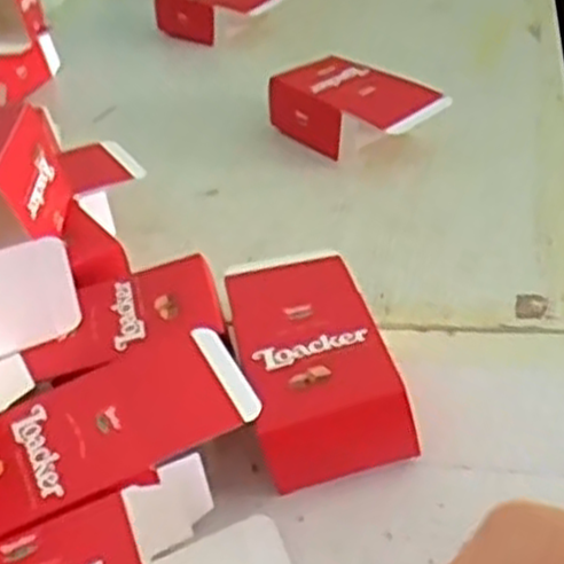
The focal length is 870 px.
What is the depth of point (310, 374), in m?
0.497
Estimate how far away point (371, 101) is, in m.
0.768
